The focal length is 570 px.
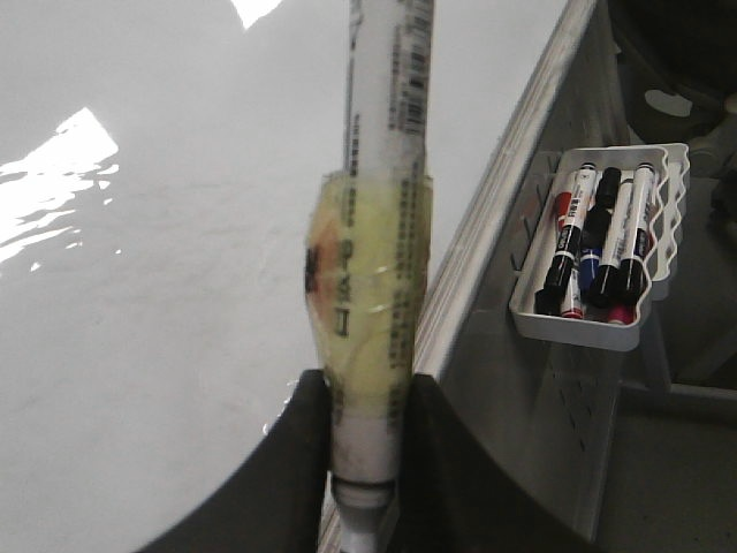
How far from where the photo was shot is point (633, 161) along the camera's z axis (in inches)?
19.37

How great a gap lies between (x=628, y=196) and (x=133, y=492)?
0.417 metres

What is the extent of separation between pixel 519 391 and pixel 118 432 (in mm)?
322

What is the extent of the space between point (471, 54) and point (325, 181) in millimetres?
264

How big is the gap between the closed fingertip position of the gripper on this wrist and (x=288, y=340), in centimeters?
10.0

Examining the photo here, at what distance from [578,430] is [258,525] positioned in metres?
0.566

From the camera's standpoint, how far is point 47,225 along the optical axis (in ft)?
0.654

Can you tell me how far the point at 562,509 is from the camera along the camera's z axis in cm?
51.8

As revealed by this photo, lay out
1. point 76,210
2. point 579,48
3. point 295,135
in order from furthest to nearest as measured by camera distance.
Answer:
point 579,48
point 295,135
point 76,210

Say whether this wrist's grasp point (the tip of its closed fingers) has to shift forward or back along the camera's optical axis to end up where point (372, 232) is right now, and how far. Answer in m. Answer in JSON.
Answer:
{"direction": "back", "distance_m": 0.024}

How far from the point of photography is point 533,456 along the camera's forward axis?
0.456 m

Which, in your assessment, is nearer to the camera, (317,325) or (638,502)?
(317,325)

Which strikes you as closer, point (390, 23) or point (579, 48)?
point (390, 23)

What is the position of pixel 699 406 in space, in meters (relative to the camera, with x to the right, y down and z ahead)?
(0.532, 0.245, 0.923)

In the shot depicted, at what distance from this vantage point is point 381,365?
96 mm

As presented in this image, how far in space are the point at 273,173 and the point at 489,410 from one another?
23.4cm

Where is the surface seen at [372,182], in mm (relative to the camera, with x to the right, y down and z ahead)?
(1, -11, 92)

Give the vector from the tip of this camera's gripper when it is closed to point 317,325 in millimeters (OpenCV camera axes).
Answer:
(-9, -20, -15)

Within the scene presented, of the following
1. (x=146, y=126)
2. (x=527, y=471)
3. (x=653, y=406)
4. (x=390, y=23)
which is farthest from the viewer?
(x=653, y=406)

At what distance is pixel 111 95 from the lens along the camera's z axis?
0.761 ft

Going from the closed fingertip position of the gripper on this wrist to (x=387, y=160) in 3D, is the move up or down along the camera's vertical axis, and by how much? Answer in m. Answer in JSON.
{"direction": "up", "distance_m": 0.048}

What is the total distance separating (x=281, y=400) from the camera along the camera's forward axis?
200 mm

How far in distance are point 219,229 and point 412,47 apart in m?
0.149

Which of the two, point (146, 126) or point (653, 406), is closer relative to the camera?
point (146, 126)

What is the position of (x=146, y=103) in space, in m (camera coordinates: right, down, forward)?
(-0.092, -0.062, 0.237)

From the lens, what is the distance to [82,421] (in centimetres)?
17.6

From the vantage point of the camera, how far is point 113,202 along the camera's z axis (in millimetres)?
212
